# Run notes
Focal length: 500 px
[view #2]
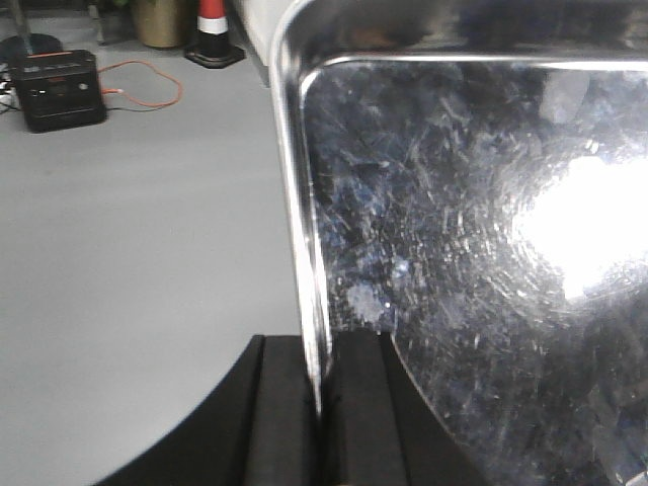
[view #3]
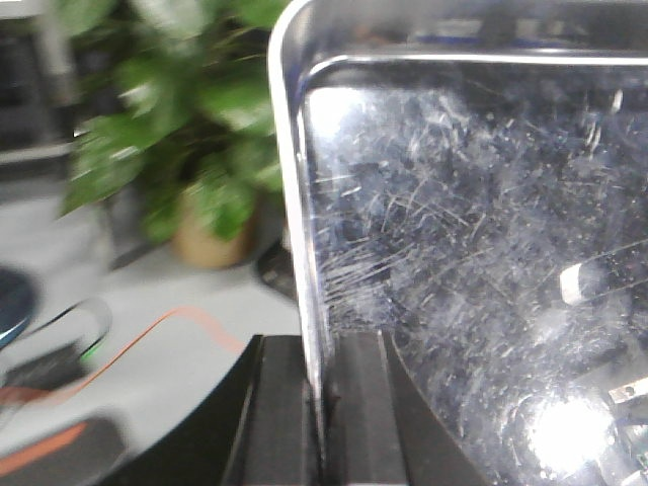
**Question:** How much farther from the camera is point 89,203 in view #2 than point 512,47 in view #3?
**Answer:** 163.0 cm

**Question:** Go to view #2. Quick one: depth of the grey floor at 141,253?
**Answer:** roughly 169.2 cm

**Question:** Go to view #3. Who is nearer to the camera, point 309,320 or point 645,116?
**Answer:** point 309,320

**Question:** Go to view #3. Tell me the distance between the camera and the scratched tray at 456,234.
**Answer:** roughly 17.2 cm

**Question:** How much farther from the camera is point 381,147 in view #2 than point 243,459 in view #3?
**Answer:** 11.0 cm

